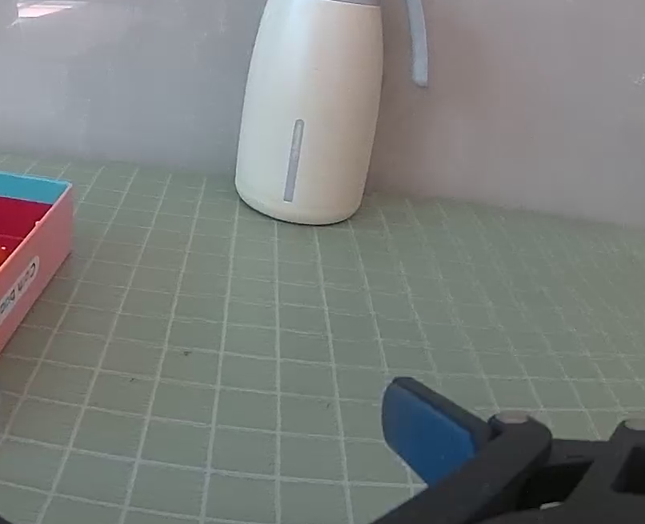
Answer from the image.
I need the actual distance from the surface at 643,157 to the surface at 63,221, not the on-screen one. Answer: Somewhere around 676 mm.
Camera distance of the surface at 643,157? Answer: It's roughly 681 mm from the lens.
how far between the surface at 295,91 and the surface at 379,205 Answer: I'd say 176 mm.
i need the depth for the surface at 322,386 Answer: 365 mm from the camera.
